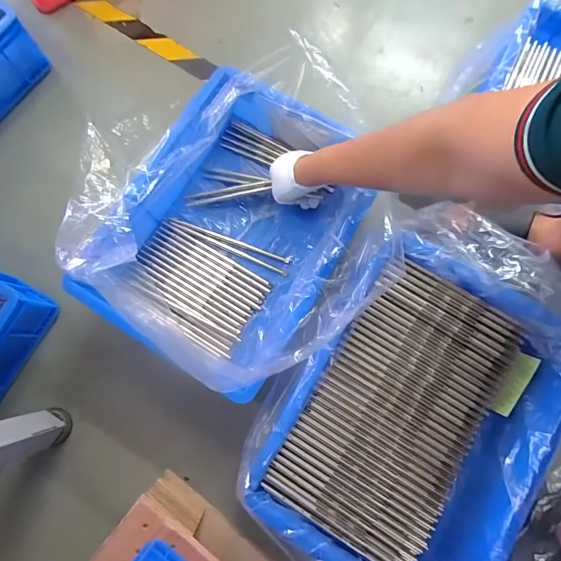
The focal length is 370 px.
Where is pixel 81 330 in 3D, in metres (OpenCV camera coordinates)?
(-0.349, 0.088, 0.641)

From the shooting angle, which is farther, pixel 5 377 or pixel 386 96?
pixel 386 96

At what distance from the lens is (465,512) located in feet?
1.626

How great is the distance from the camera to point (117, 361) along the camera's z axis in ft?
2.141

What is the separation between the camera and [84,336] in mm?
641

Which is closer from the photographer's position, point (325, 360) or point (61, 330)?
point (325, 360)

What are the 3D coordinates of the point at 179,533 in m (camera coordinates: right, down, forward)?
(-0.121, 0.303, 0.437)

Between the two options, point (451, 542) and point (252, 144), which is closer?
point (451, 542)

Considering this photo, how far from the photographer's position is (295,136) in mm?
570

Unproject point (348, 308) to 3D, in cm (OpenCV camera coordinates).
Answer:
(8.3, 3.4, 44.6)

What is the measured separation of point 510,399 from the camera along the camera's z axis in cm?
51.4

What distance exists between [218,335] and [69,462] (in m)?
0.299

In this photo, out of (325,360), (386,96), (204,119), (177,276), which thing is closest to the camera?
(325,360)

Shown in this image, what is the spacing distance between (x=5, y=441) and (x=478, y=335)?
0.608 metres

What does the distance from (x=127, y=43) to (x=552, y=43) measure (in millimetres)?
748

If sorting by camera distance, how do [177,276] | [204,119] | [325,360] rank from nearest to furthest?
[325,360] → [204,119] → [177,276]

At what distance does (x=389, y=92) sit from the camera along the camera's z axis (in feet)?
2.260

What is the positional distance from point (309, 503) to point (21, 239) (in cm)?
66.6

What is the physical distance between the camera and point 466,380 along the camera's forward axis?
1.618 ft

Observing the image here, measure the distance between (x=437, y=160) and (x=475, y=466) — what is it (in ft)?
1.454

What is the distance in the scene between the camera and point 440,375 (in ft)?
1.619

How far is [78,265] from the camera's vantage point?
44.7cm

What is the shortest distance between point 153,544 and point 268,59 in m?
1.040
